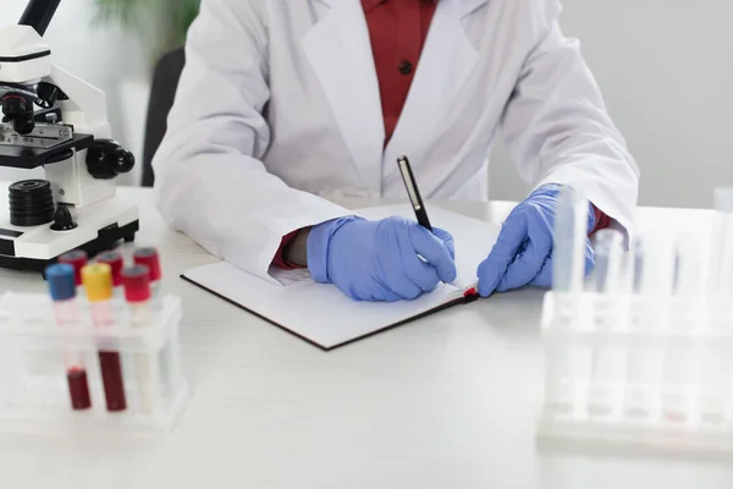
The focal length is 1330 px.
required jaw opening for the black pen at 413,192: 1 cm
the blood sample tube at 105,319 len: 11 cm
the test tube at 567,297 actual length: 16 cm
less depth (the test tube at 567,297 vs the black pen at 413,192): the test tube
